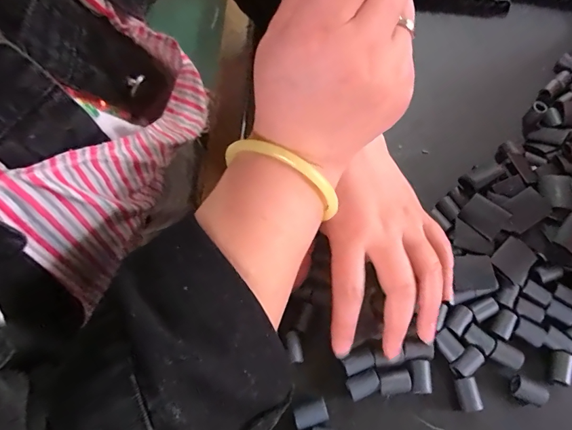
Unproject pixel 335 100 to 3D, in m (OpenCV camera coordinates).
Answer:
(0.024, -0.053, 0.177)

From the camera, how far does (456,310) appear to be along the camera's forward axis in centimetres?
25.8

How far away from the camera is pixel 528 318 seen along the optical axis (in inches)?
9.97

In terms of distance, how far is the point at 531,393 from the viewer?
23.3cm

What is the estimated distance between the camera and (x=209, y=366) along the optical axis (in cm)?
17.9

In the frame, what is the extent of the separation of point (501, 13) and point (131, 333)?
1.588 feet

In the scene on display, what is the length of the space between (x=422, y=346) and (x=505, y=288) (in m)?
0.079

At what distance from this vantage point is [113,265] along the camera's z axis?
0.919 feet

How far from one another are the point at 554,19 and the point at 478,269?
0.346 metres

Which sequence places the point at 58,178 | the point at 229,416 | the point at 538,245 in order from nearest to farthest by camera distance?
the point at 229,416 → the point at 58,178 → the point at 538,245

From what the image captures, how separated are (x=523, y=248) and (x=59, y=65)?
319 mm

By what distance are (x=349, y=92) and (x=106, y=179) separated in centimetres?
14.8

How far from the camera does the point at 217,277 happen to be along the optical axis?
0.635ft

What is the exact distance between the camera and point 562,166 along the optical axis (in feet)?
0.970

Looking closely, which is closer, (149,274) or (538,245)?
(149,274)

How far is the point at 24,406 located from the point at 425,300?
8.05 inches

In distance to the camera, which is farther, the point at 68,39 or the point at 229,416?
the point at 68,39

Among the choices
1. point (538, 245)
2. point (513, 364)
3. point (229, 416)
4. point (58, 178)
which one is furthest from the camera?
point (538, 245)

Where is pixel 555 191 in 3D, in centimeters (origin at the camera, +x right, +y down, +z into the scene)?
(21.5, -1.8, 27.7)

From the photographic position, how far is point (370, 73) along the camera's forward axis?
0.167m

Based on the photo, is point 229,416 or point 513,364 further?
point 513,364

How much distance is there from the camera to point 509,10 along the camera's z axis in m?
0.414

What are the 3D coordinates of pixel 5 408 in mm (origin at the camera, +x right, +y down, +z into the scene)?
(-107, 75, 170)
